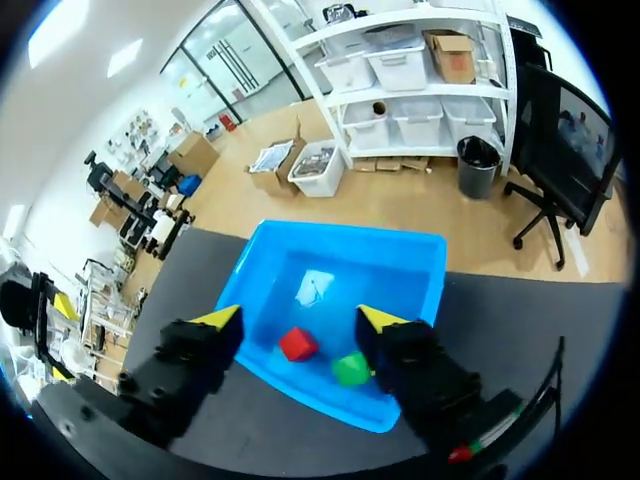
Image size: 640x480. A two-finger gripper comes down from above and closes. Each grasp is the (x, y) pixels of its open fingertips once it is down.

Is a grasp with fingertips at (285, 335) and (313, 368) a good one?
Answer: Yes

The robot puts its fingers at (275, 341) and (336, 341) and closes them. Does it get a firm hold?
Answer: Yes

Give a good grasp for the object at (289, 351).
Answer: [[277, 336], [334, 355]]

